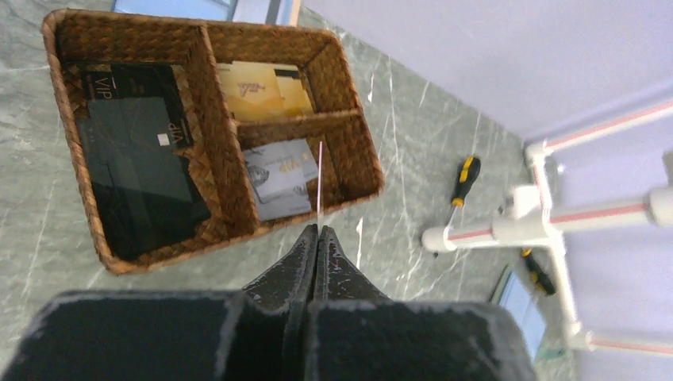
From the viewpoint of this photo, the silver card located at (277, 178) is 385 mm away.
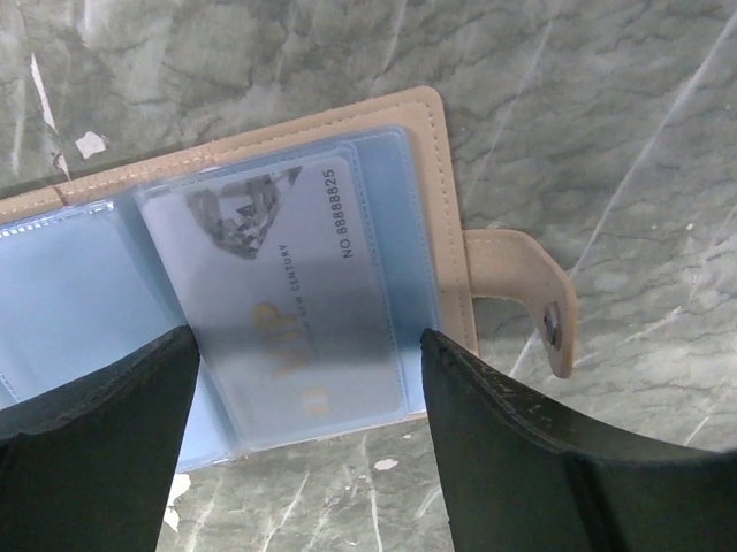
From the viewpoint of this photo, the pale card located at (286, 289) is 143 mm away.
